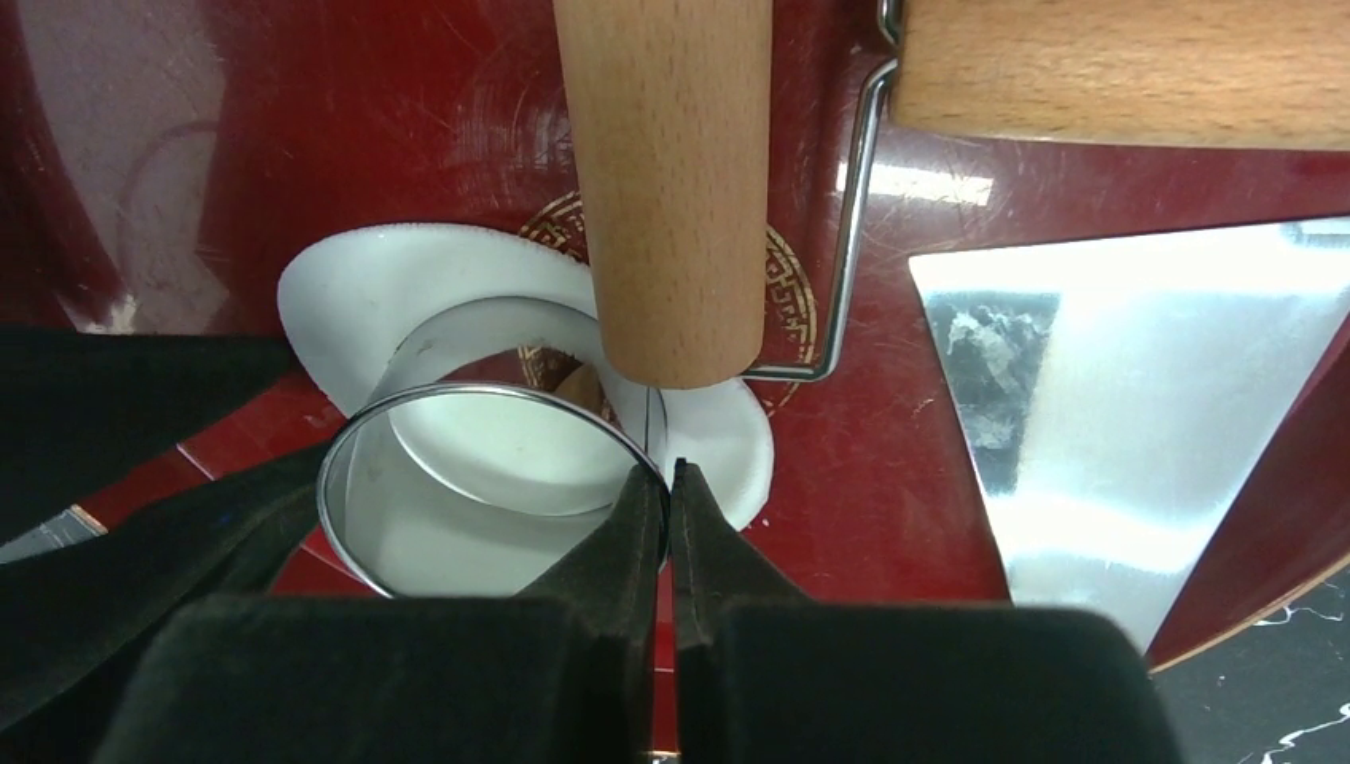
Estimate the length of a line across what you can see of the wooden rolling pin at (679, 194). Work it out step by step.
True size: about 2.8 cm
Edges: (581, 194), (766, 194)
Size in the image = 766 - 581 = 185 px
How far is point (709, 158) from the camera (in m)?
0.097
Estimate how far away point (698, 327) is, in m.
0.113
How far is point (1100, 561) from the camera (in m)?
0.181
